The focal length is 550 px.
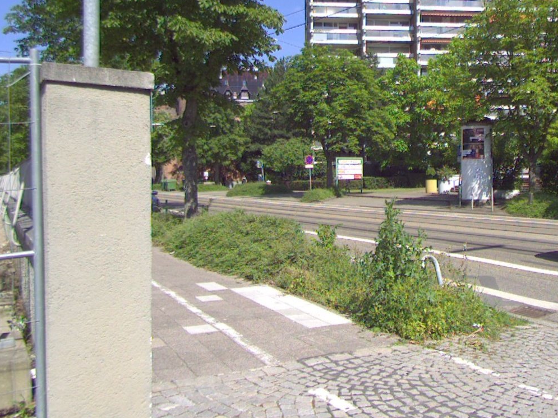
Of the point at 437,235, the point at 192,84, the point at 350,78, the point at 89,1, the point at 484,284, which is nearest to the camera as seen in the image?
the point at 89,1

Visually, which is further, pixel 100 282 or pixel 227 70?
pixel 227 70

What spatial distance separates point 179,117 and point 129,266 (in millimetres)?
6026

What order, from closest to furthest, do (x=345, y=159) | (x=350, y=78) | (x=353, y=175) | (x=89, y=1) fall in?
1. (x=89, y=1)
2. (x=350, y=78)
3. (x=353, y=175)
4. (x=345, y=159)

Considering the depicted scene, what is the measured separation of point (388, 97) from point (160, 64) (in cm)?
3755

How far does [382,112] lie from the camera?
40.1 m

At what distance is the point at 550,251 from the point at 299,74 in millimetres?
31193

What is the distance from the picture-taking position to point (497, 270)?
8871mm

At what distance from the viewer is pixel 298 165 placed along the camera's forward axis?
59.4 metres

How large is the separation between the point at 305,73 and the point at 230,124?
25.8 metres

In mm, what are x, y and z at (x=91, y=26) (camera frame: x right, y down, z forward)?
(-950, -902, 2926)

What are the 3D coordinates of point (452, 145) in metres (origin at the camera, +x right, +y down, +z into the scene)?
(10.38, -3.67, 32.04)

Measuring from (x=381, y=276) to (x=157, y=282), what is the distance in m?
3.54

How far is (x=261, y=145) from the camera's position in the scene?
191ft

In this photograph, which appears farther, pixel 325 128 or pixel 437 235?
pixel 325 128

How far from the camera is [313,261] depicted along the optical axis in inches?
343

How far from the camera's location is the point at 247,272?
864 centimetres

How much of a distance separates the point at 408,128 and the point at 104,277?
47.0 meters

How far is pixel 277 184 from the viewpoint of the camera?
49684 mm

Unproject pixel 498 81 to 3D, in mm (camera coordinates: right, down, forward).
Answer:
(10188, -5704, 24564)

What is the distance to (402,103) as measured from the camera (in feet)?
167

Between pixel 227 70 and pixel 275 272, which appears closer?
pixel 275 272

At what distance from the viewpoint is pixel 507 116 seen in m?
27.9
